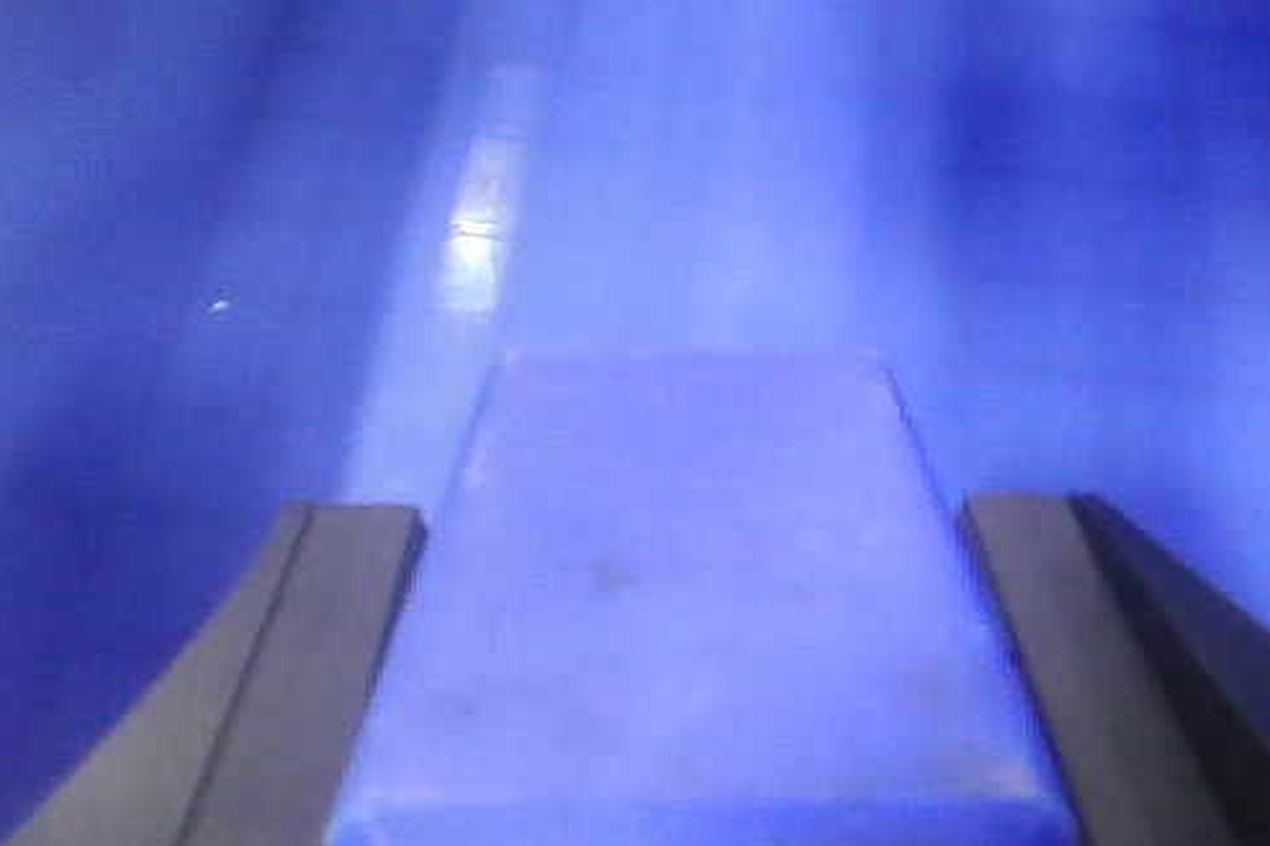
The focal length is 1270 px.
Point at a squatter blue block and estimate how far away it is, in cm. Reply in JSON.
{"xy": [700, 662], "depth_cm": 8.2}
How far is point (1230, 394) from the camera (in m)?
0.329
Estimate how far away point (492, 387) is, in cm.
11.6
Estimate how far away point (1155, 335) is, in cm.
33.9
